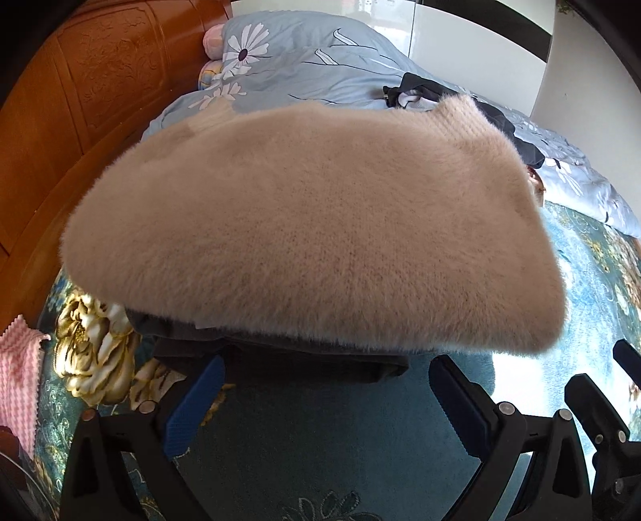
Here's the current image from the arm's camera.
- Which is farther from the spot the photo was taken from, the spot at pixel x=307, y=69 or the spot at pixel x=474, y=234?
= spot at pixel x=307, y=69
- Which is farther from the spot the photo was taken from, the spot at pixel x=371, y=344 or the spot at pixel x=158, y=385?
= spot at pixel x=158, y=385
- Which is farther from the spot the photo was taken from, the spot at pixel x=139, y=282 or the spot at pixel x=398, y=118?
= spot at pixel x=398, y=118
- If I'm looking through this camera, how far away is the spot at pixel x=336, y=204 (centimetres)? Just the number.
= 9.5
